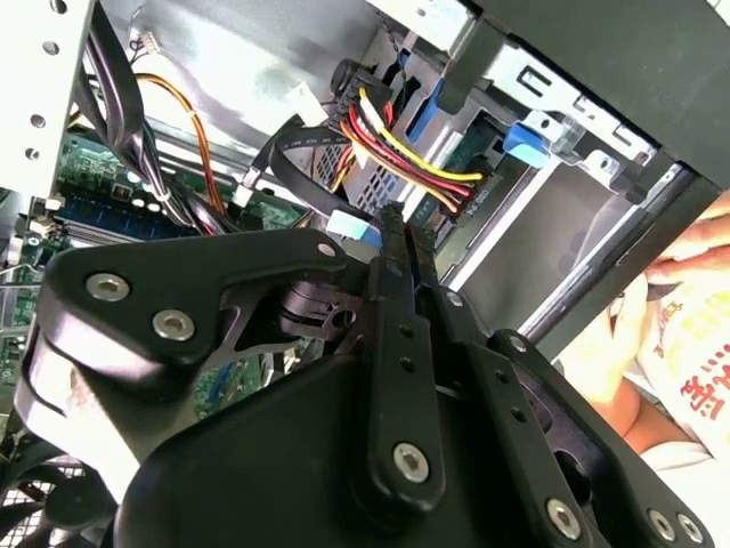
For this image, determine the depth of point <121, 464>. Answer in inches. 2.5 in
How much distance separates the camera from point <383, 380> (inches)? 3.0 in
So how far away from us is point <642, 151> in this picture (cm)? 16.3 cm
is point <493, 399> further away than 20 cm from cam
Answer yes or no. no
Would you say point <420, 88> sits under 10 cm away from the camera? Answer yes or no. no
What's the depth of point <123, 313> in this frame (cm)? 6.8 cm
